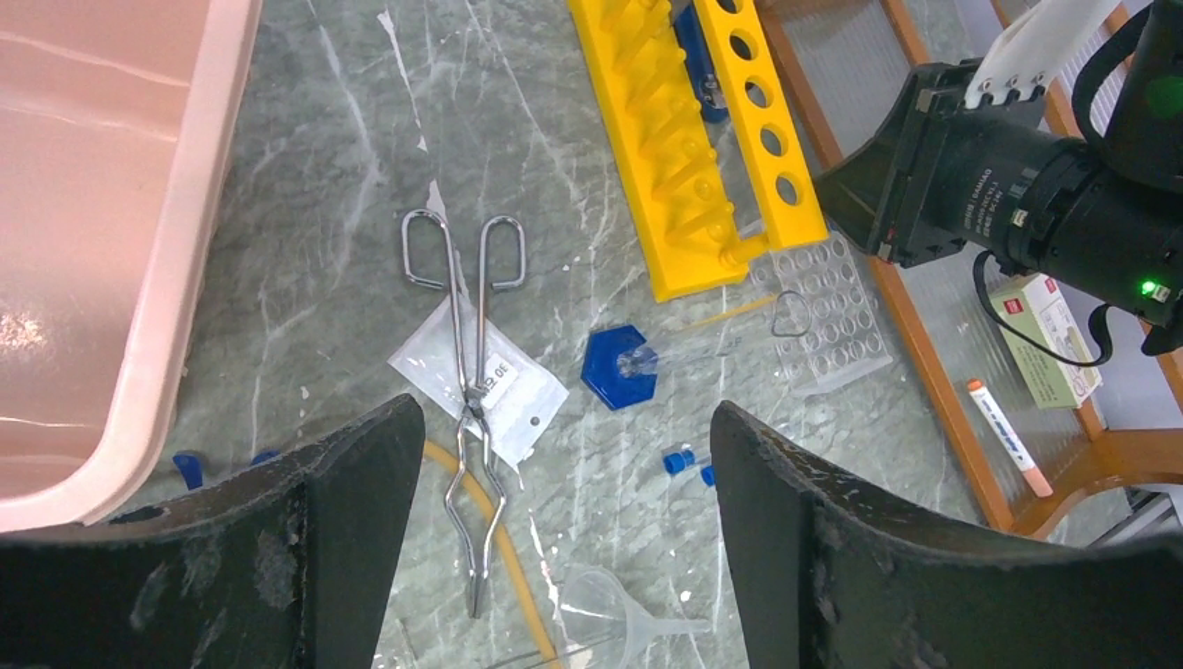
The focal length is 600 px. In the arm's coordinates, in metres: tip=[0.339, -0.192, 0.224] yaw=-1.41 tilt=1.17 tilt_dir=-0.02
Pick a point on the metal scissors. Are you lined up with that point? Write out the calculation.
Metal scissors: at (475, 386)
Spot straight below the gripper: (427, 451)
Gap right in the image ≈ 0.024 m
Gap up in the image ≈ 0.038 m
Image right, in the arm's axes = (cos(yaw), sin(yaw)) = (cos(-1.41), sin(-1.41)) = (0.160, -0.987)
Image up, in the arm's axes = (-sin(yaw), cos(yaw)) = (0.987, 0.160)
Move = gap right × image right + gap up × image up = 0.024 × (0.160, -0.987) + 0.038 × (0.987, 0.160) = (0.041, -0.018) m
Goal = tip + move = (0.339, -0.192) + (0.041, -0.018) = (0.380, -0.210) m
Distance to move = √(0.041² + (-0.018)²) = 0.045 m
Lined up (within 0.02 m)? 0.045 ≥ 0.02, so no
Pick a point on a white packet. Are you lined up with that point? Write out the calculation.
White packet: at (528, 393)
Spot straight below the gripper: (427, 451)
Gap right in the image ≈ 0.057 m
Gap up in the image ≈ 0.036 m
Image right, in the arm's axes = (cos(yaw), sin(yaw)) = (cos(-1.41), sin(-1.41)) = (0.160, -0.987)
Image up, in the arm's axes = (-sin(yaw), cos(yaw)) = (0.987, 0.160)
Move = gap right × image right + gap up × image up = 0.057 × (0.160, -0.987) + 0.036 × (0.987, 0.160) = (0.045, -0.050) m
Goal = tip + move = (0.339, -0.192) + (0.045, -0.050) = (0.384, -0.242) m
Distance to move = √(0.045² + (-0.050)²) = 0.067 m
Lined up (within 0.02 m)? 0.067 ≥ 0.02, so no
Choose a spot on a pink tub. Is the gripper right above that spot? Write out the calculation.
Pink tub: at (120, 68)
Spot straight below the gripper: (427, 451)
Gap right in the image ≈ -0.161 m
Gap up in the image ≈ 0.165 m
Image right, in the arm's axes = (cos(yaw), sin(yaw)) = (cos(-1.41), sin(-1.41)) = (0.160, -0.987)
Image up, in the arm's axes = (-sin(yaw), cos(yaw)) = (0.987, 0.160)
Move = gap right × image right + gap up × image up = -0.161 × (0.160, -0.987) + 0.165 × (0.987, 0.160) = (0.137, 0.185) m
Goal = tip + move = (0.339, -0.192) + (0.137, 0.185) = (0.476, -0.007) m
Distance to move = √(0.137² + 0.185²) = 0.230 m
Lined up (within 0.02 m)? 0.230 ≥ 0.02, so no
